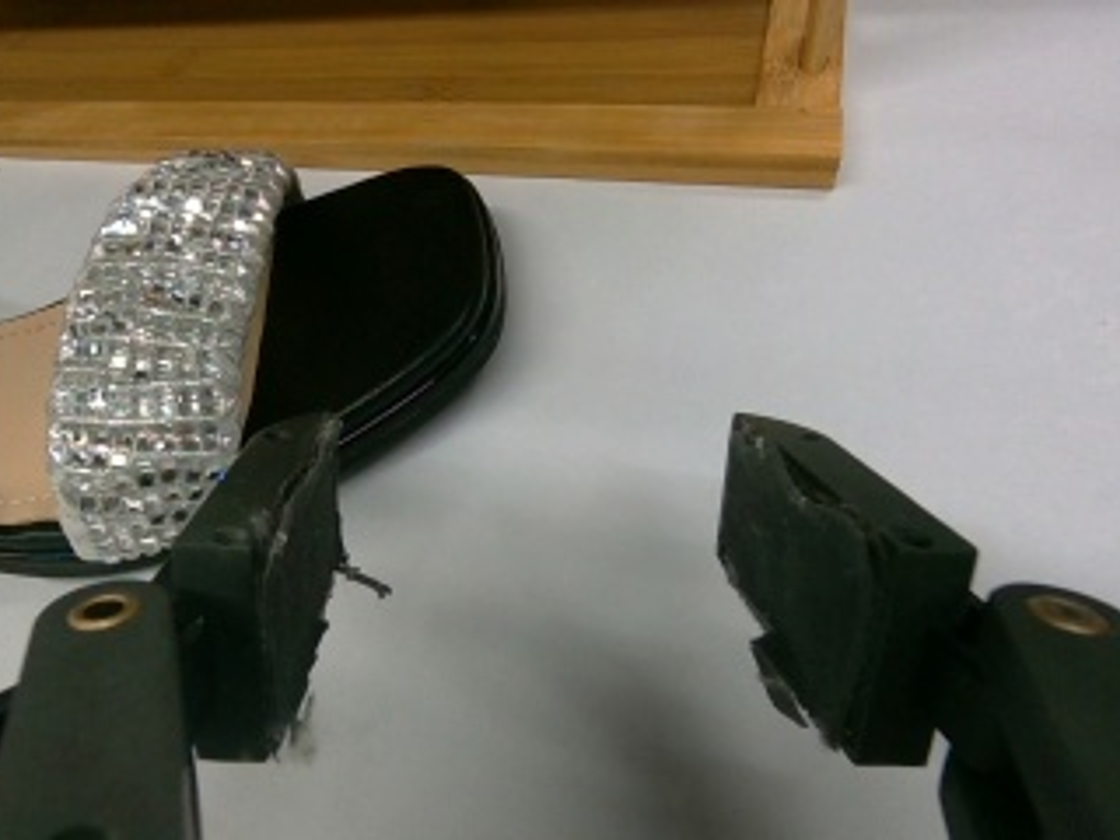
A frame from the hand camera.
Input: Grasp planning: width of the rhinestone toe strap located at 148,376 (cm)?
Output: Around 3.0 cm
